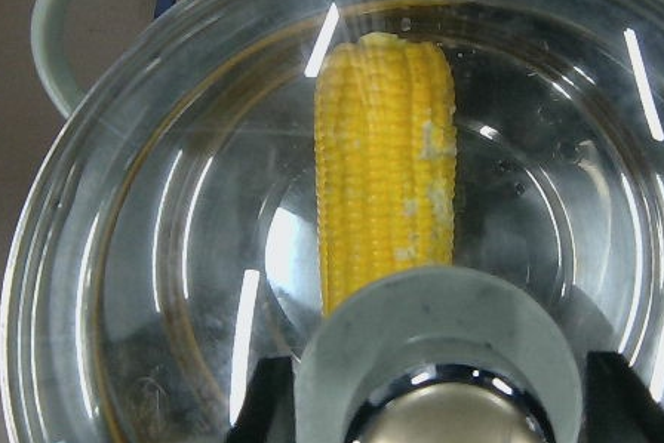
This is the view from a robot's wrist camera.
Relative to the gripper's current aim, how far over and up or down is the lid seen at (642,187) in cm? A rough figure will do. Use signs: + is right and up.
Answer:
[+8, +3]
Checking: how far is the lid seen at (642,187) from my camera right now in cm? A rough figure will do.
Answer:
25
